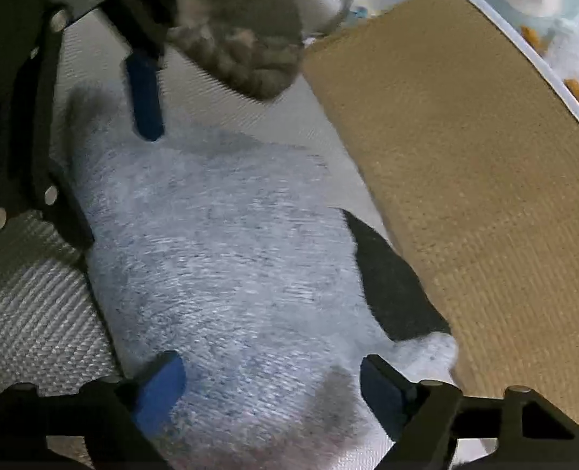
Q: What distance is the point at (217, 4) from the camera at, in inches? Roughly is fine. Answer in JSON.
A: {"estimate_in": 17}
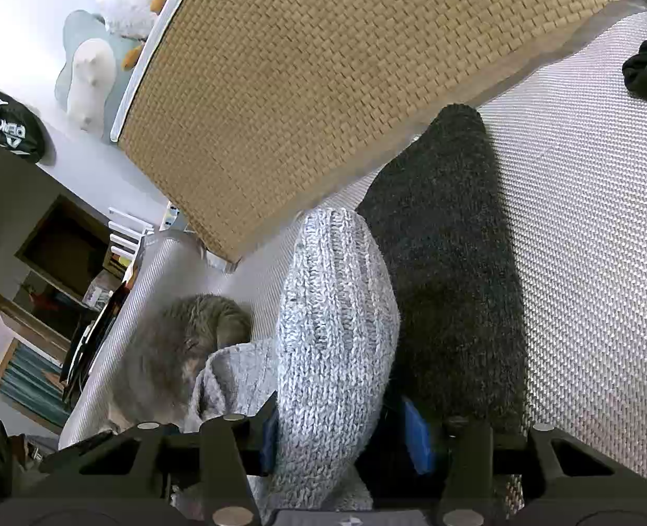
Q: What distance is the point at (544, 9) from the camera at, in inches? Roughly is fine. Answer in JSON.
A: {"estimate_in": 13}
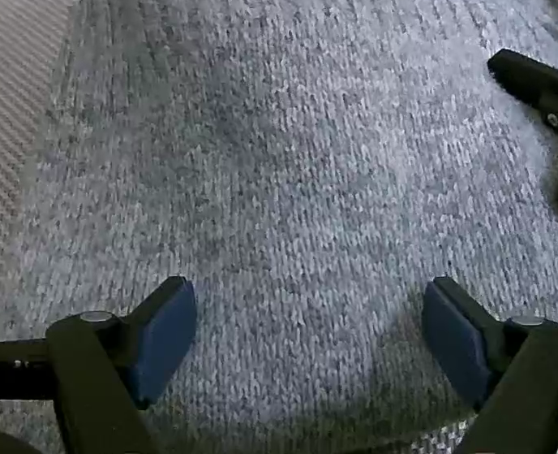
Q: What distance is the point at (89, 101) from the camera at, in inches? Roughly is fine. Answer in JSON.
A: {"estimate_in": 8}
